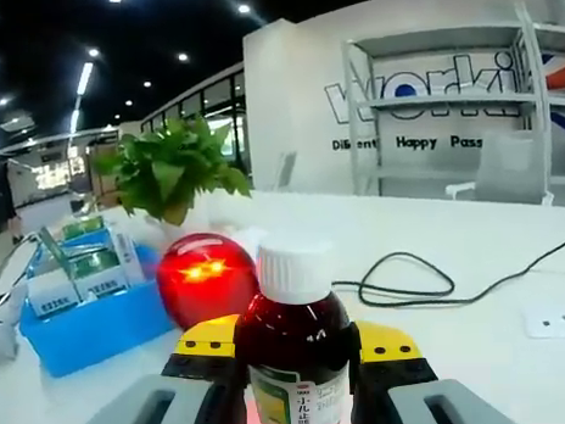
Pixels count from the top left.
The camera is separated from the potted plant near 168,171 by 48 cm.
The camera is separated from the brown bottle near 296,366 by 8 cm.
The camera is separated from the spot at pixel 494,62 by 137 cm.
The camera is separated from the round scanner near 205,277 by 19 cm.
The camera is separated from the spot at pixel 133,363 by 22 cm.
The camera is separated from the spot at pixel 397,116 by 215 cm.
